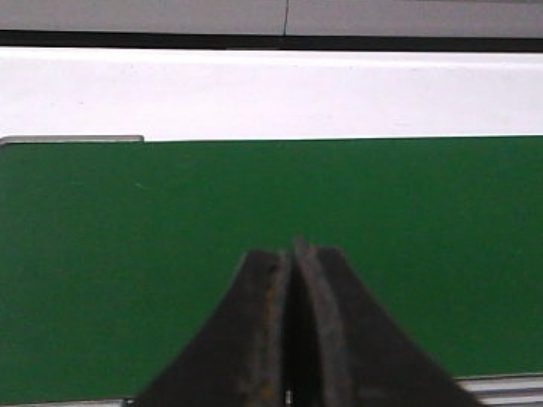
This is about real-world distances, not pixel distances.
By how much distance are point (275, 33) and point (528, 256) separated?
0.972 feet

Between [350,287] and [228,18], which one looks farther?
[228,18]

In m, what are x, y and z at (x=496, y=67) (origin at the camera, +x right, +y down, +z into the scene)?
(0.183, -0.111, 0.589)

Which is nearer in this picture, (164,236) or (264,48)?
(164,236)

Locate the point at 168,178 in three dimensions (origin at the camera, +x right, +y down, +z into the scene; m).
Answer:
(-0.054, -0.013, 0.385)

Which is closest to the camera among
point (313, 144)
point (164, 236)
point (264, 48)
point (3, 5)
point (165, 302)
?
point (165, 302)

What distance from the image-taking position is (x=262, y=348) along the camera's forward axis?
0.08 meters

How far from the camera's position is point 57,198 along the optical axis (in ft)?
1.22

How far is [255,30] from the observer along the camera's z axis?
576 mm

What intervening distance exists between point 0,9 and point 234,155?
10.21 inches

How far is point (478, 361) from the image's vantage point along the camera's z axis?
32.5cm

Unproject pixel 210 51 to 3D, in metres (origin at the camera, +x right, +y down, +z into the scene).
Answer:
(-0.049, -0.121, 0.576)

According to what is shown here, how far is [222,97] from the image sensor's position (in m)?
0.54

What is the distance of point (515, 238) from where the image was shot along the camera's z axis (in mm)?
373

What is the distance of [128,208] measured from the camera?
37.0cm

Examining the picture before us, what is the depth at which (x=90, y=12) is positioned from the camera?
0.55 meters

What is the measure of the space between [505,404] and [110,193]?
210 millimetres

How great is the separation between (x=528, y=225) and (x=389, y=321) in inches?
12.35

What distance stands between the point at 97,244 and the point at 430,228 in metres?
0.17

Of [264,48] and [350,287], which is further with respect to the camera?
[264,48]

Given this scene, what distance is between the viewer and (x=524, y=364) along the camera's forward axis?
32.5 cm

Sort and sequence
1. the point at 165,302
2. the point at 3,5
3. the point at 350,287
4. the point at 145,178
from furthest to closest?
the point at 3,5, the point at 145,178, the point at 165,302, the point at 350,287

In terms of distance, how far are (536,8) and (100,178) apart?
38.2cm
